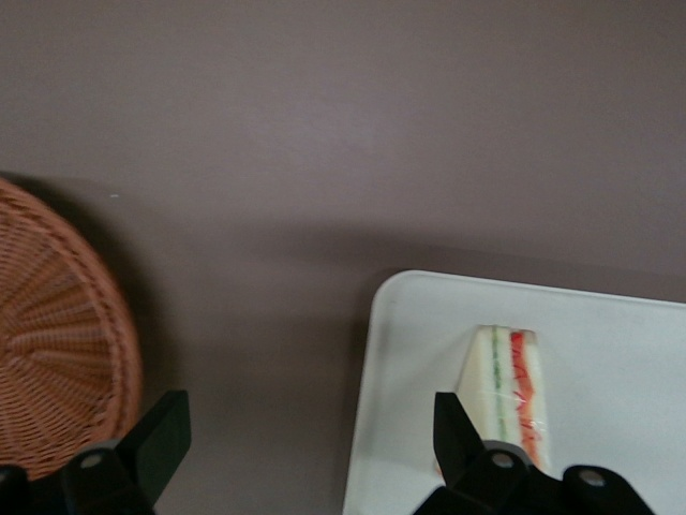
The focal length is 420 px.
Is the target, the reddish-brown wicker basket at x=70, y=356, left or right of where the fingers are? left
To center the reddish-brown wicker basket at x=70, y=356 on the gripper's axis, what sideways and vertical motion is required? left: 0.218 m, down: 0.056 m
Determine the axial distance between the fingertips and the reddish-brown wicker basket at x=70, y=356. 0.177 m
